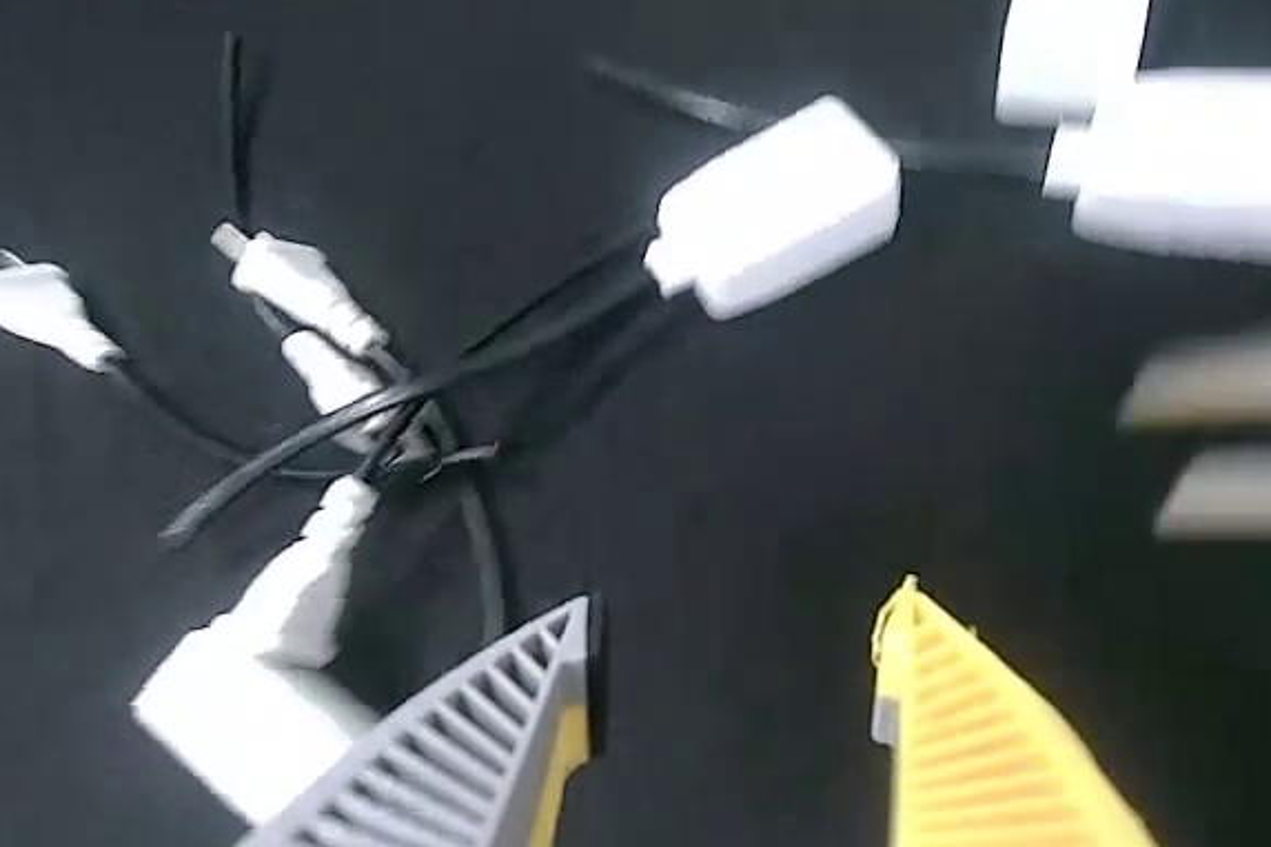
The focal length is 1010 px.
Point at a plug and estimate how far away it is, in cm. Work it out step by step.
Pixel: (797, 200)
Endpoints: (658, 278), (892, 148)
Span in pixels = √((892 − 658)² + (278 − 148)²) = 268 px
Real span ≈ 6.0 cm
Distance = focal length × real span / span in pixels = 1010 × 6.0 / 268 = 22.6 cm
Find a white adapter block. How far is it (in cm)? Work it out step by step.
Pixel: (1074, 34)
Endpoints: (1008, 13), (1142, 34)
Span in pixels = √((1142 − 1008)² + (34 − 13)²) = 136 px
Real span ≈ 2.9 cm
Distance = focal length × real span / span in pixels = 1010 × 2.9 / 136 = 21.5 cm
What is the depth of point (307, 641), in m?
0.207
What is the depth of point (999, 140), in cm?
24.3
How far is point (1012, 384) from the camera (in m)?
0.214
